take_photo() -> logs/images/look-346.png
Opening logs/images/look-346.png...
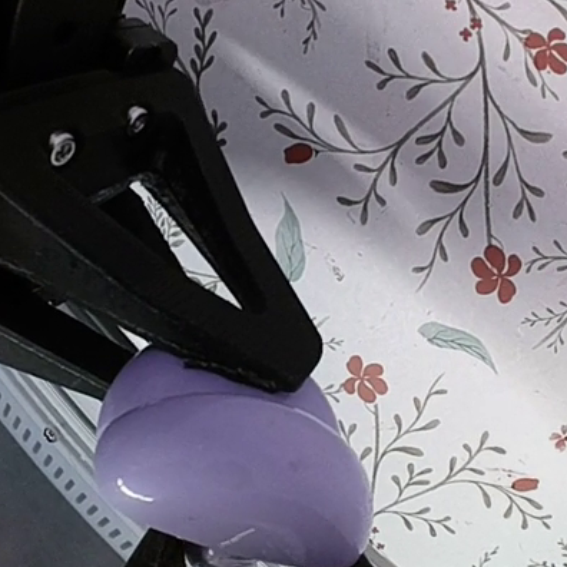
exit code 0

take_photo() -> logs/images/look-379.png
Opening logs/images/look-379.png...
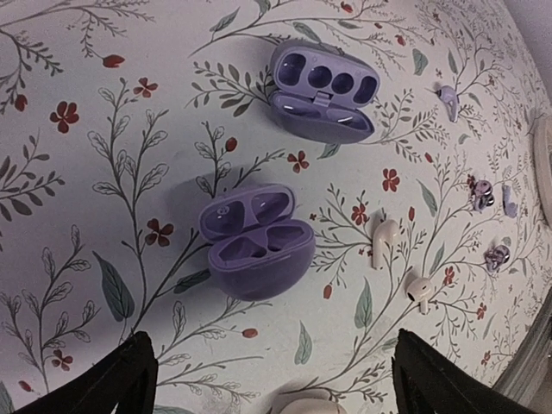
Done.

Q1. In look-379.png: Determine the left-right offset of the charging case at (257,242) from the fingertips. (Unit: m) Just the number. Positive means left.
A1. 0.007

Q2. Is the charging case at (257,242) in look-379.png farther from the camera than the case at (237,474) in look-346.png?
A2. yes

